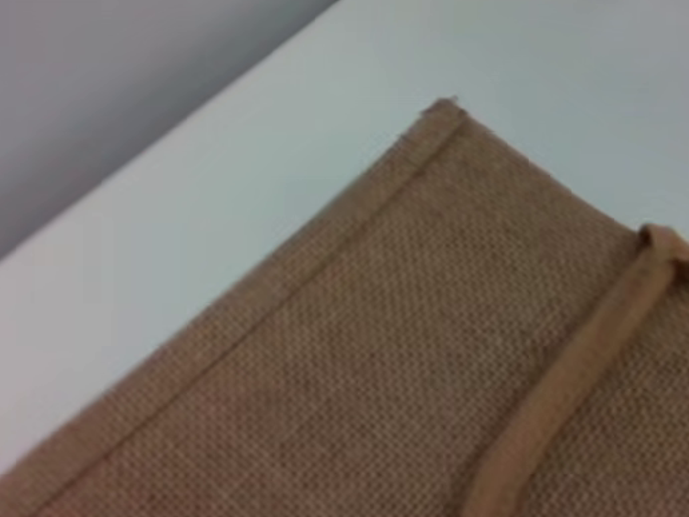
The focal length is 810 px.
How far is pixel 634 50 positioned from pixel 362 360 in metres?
0.216

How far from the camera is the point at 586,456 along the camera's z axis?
24.2 cm

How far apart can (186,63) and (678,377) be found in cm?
25.6

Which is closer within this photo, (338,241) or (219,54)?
(338,241)

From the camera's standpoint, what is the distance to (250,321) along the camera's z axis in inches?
9.96

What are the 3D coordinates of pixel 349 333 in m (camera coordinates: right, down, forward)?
(0.001, 0.024, 0.258)

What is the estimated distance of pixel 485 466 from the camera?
23.3 cm

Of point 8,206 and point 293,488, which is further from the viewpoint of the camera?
point 8,206

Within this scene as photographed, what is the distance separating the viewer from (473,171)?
27.8cm

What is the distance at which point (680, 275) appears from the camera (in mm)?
267

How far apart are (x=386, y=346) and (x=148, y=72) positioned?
188 millimetres

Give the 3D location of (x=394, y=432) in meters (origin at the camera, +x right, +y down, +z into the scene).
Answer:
(0.015, 0.052, 0.240)

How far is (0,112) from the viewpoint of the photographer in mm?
317

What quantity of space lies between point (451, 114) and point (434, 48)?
0.110 metres

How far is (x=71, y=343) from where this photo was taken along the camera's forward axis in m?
0.288

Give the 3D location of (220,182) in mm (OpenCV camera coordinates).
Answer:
(-51, -31, 336)

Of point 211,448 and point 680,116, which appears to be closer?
point 211,448

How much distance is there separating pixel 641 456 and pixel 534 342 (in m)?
0.045

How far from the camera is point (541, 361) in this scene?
0.817 feet

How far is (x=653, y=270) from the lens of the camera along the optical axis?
260 millimetres

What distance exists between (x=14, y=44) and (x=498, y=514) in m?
0.239
